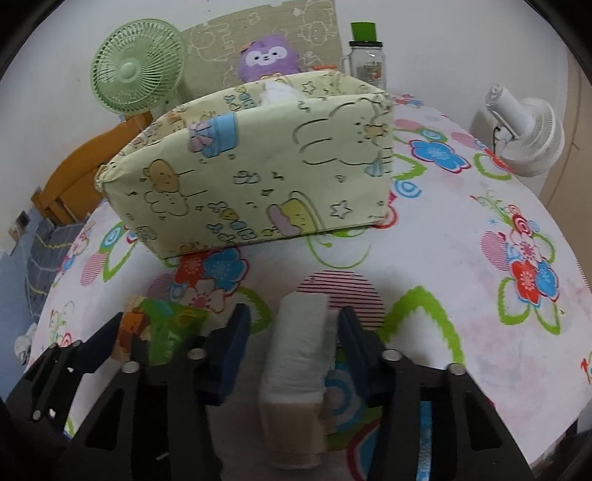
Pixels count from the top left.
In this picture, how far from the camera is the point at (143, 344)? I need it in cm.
Around 10.0 cm.

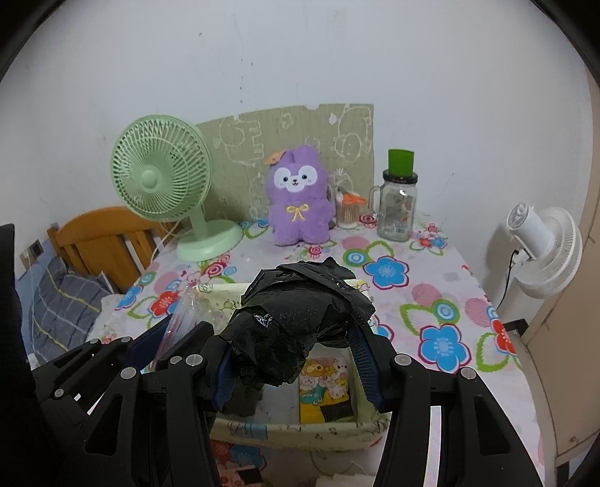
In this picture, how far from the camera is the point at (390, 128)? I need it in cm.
Around 44.8 cm.

